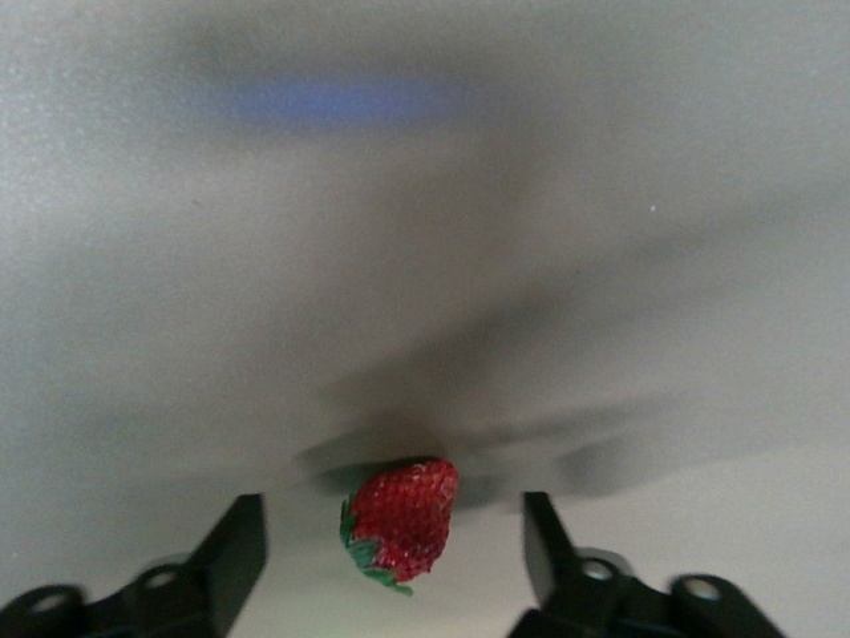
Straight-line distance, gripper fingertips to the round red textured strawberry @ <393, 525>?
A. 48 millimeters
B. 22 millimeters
B. 22 millimeters

